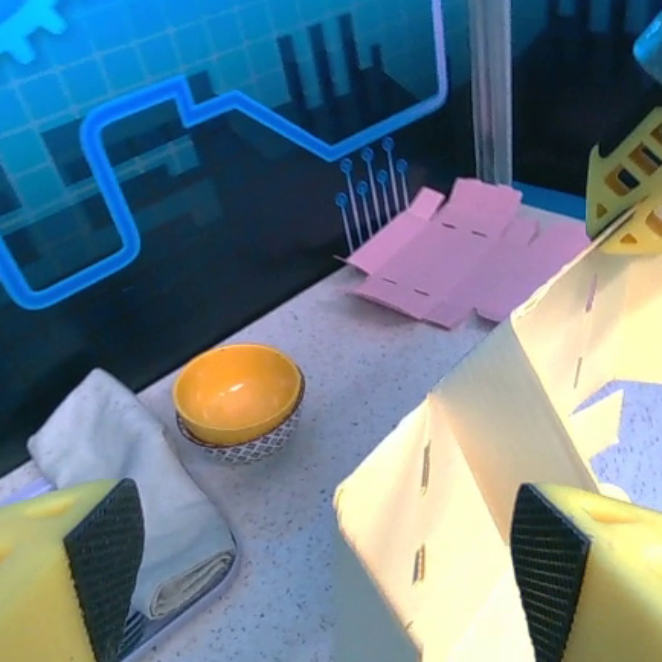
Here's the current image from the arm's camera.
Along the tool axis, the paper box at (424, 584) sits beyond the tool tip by 72 millimetres.
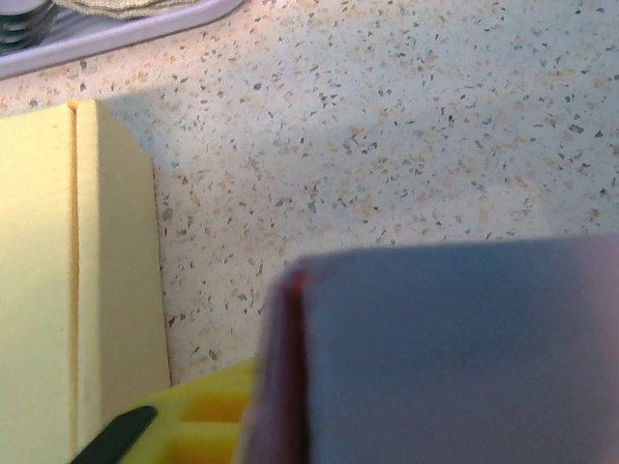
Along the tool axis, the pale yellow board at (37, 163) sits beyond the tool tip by 31 millimetres.
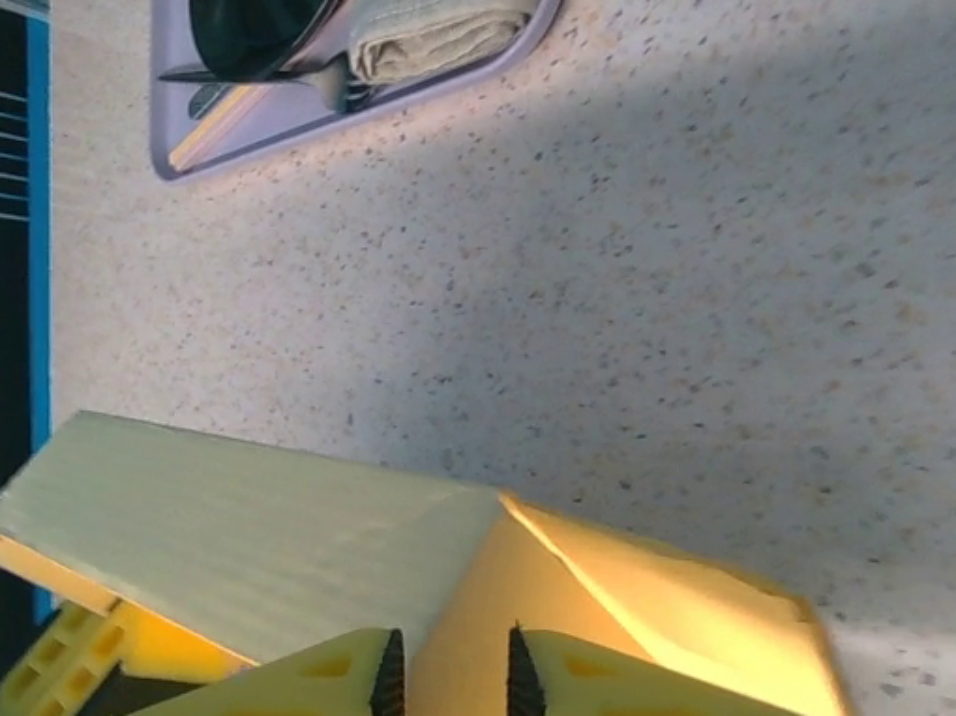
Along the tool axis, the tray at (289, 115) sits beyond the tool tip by 329 millimetres.
